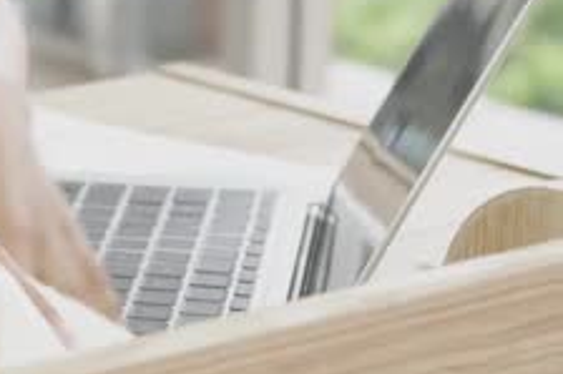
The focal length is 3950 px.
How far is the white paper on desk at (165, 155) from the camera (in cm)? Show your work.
Opposite edges: (36, 132), (322, 193)
Real span ≈ 15.3 cm
Span in pixels = √((322 − 36)² + (193 − 132)²) = 292 px
Depth = focal length × real span ÷ span in pixels = 3950 × 15.3 ÷ 292 = 207.0 cm
